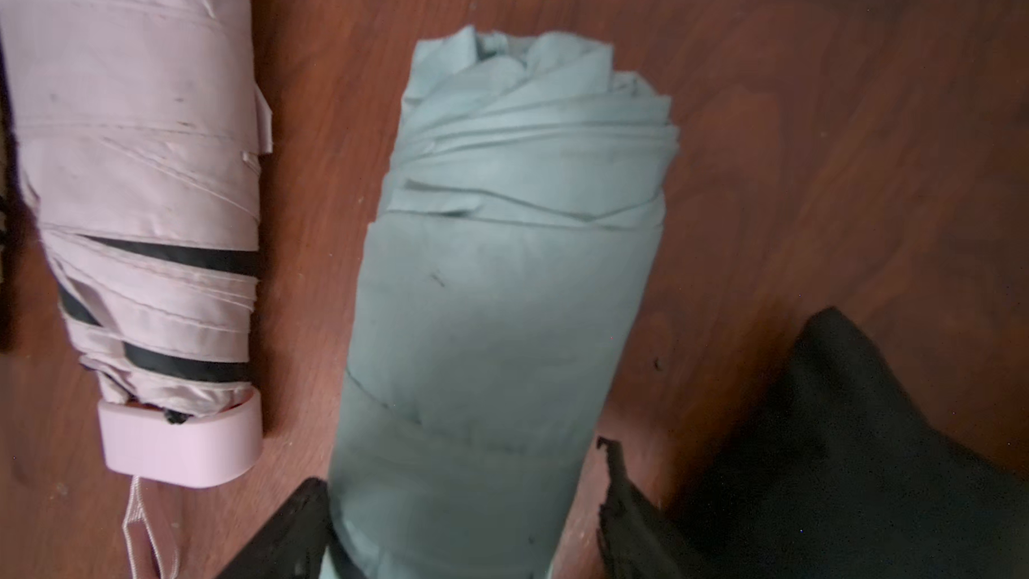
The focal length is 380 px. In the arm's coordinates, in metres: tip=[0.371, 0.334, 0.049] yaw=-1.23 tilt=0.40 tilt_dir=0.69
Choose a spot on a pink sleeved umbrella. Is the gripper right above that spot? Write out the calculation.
Pink sleeved umbrella: at (138, 103)
Spot straight below the gripper: (491, 437)
Gap right in the picture: about -0.088 m
Gap up in the picture: about 0.093 m
Picture right, in the arm's axes = (cos(yaw), sin(yaw)) = (cos(-1.23), sin(-1.23)) = (0.334, -0.942)
Picture up, in the arm's axes = (-sin(yaw), cos(yaw)) = (0.942, 0.334)
Move = gap right * picture right + gap up * picture up = -0.088 * (0.334, -0.942) + 0.093 * (0.942, 0.334) = (0.058, 0.114) m
Goal = tip + move = (0.371, 0.334) + (0.058, 0.114) = (0.429, 0.448) m
Distance to move = sqrt(0.058^2 + 0.114^2) = 0.128 m
Lined up (within 0.02 m)? 0.128 >= 0.02, so no
